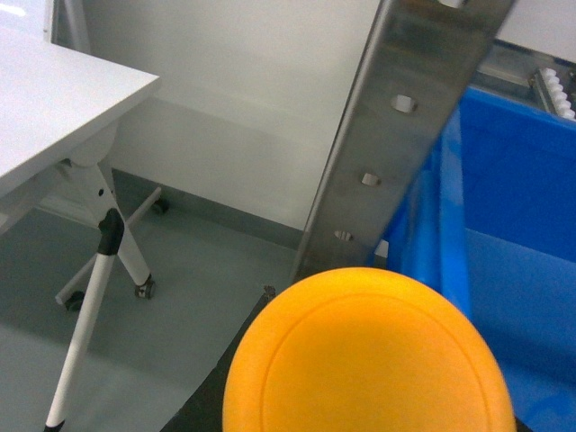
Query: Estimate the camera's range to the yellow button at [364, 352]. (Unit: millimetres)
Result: Depth: 72 mm.
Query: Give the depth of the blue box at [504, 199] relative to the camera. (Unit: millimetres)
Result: Around 391 mm.
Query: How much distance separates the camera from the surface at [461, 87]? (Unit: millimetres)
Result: Around 170 mm.
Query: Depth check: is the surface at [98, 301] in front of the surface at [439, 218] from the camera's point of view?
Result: No
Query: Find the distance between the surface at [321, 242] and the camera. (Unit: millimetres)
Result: Roughly 252 mm from the viewpoint.
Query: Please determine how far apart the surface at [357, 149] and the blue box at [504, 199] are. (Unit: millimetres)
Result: Straight line: 273 mm.
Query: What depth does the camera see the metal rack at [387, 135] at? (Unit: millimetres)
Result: 192 mm from the camera.
